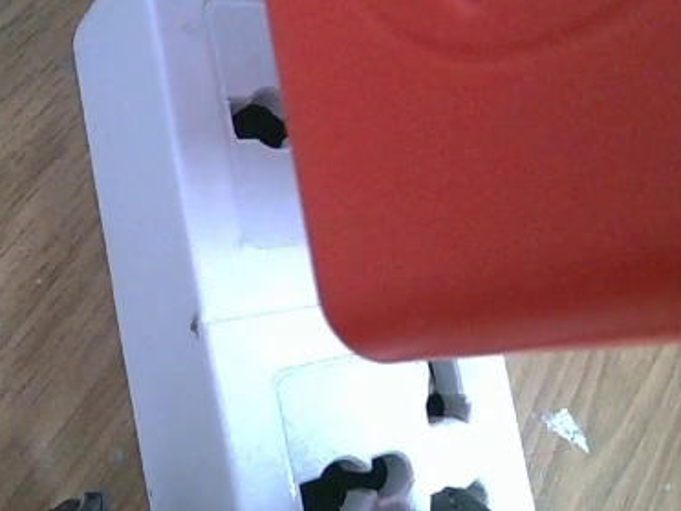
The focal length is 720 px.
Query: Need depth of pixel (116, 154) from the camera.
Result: About 10.2 cm
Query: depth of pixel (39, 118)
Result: About 10.8 cm
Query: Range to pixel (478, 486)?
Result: About 10.6 cm
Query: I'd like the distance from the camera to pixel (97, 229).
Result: About 11.0 cm
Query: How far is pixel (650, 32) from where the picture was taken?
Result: About 3.3 cm
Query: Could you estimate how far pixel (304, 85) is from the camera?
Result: About 5.1 cm
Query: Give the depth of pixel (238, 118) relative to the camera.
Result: About 9.5 cm
